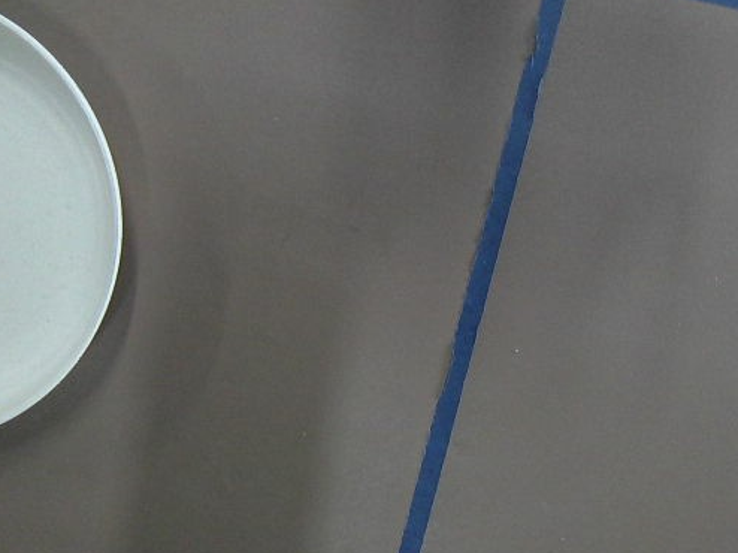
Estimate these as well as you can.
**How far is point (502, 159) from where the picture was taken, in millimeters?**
314 millimeters

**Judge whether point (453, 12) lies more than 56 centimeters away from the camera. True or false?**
false

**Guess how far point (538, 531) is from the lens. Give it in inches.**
12.8 inches

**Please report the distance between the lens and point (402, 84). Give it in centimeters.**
31.5 centimeters

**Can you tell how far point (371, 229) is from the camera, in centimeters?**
32.1 centimeters

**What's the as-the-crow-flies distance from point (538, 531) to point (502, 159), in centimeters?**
17.7 centimeters

